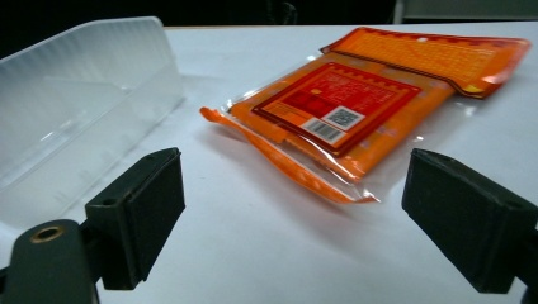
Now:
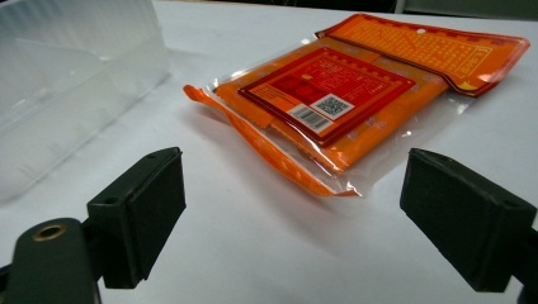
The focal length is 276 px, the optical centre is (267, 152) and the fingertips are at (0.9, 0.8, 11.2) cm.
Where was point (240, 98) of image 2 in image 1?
[254, 116]
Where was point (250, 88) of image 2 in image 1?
[263, 105]
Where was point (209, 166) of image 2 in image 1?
[230, 182]
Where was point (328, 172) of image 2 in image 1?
[345, 181]
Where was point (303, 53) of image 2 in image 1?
[311, 69]
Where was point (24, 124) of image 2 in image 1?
[59, 155]
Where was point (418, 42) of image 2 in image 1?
[420, 50]
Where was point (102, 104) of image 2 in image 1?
[124, 131]
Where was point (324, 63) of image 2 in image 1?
[331, 77]
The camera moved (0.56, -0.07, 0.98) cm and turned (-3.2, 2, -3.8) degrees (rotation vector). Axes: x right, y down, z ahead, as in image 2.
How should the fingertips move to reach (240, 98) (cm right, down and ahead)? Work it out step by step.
Same point in image 1: (254, 116)
Lens distortion: small
Corrected for the turn = (254, 116) rotated by (3.2, -2, 3.8) degrees = (247, 99)
Disparity in x = 247 − 240 = 7 px, too small to triangulate
Depth by eye ≈ 23.5 cm
Right of the camera = (x − centre x) × depth ÷ focal length = (240 − 267) × 23.5 ÷ 276 = -2.3 cm
Down from the camera = (y − centre y) × depth ÷ focal length = (98 − 152) × 23.5 ÷ 276 = -4.6 cm
From the fingertips = (right, down, depth) − fingertips = (-2.3, -4.6, 23.5) − (0.9, 0.8, 11.2) = (-3.2, -5.4, 12.3) cm
Between the fingers? no
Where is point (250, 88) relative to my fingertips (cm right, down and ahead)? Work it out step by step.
Same point in image 1: (263, 105)
Lens distortion: small
Corrected for the turn = (263, 105) rotated by (3.2, -2, 3.8) degrees = (257, 88)
Disparity in x = 257 − 250 = 7 px, too small to triangulate
Depth by eye ≈ 24.2 cm
Right of the camera = (x − centre x) × depth ÷ focal length = (250 − 267) × 24.2 ÷ 276 = -1.5 cm
Down from the camera = (y − centre y) × depth ÷ focal length = (88 − 152) × 24.2 ÷ 276 = -5.6 cm
From the fingertips = (right, down, depth) − fingertips = (-1.5, -5.6, 24.2) − (0.9, 0.8, 11.2) = (-2.4, -6.4, 13.0) cm
Between the fingers? no
